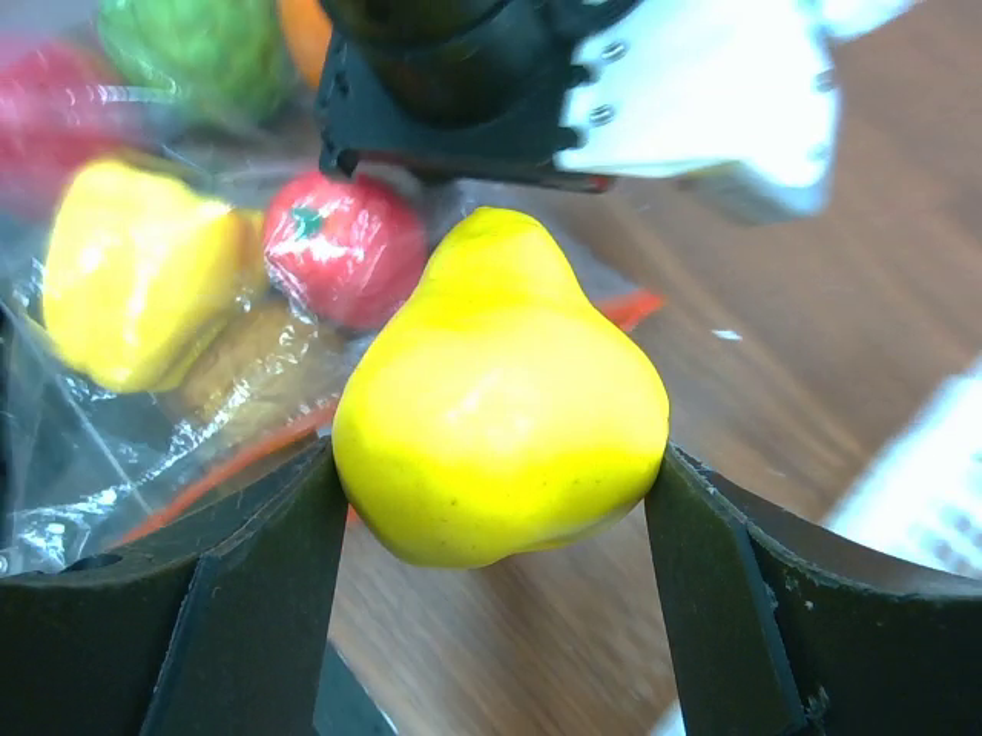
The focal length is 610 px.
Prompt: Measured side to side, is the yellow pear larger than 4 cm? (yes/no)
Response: Yes

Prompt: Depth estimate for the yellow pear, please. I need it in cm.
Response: 11.2

